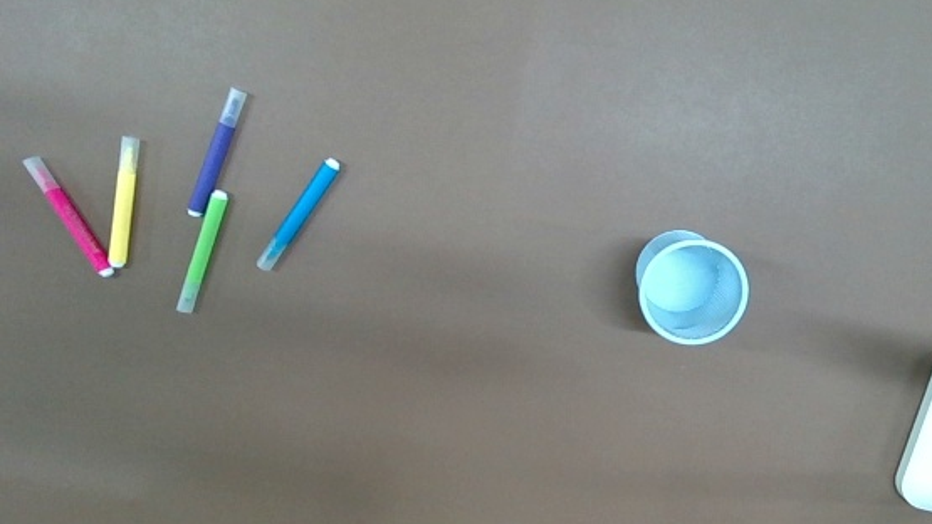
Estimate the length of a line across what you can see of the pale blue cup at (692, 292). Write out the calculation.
Actual size: about 9.7 cm
Endpoints: (692, 232), (692, 345)
Size in pixels = 345 - 232 = 113 px
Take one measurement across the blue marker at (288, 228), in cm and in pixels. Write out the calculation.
Actual size: about 13.5 cm
Endpoints: (262, 268), (336, 159)
Size in pixels = sqrt((336 - 262)^2 + (268 - 159)^2) = 132 px
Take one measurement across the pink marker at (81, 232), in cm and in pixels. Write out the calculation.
Actual size: about 13.7 cm
Endpoints: (30, 158), (110, 274)
Size in pixels = sqrt((110 - 30)^2 + (274 - 158)^2) = 141 px
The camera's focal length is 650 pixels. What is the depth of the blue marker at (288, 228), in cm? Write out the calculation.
Depth = focal length * actual size / size in pixels = 650 * 13.5 / 132 = 66.5 cm
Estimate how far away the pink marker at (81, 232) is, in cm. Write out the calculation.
Depth = focal length * actual size / size in pixels = 650 * 13.7 / 141 = 63.2 cm
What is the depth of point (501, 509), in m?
0.698
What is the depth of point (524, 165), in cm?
62.3
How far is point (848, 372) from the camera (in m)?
0.644
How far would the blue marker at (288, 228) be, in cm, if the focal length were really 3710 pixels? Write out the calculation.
Depth = focal length * actual size / size in pixels = 3710 * 13.5 / 132 = 379.4 cm
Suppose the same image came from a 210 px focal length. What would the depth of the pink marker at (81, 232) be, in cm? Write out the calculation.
Depth = focal length * actual size / size in pixels = 210 * 13.7 / 141 = 20.4 cm
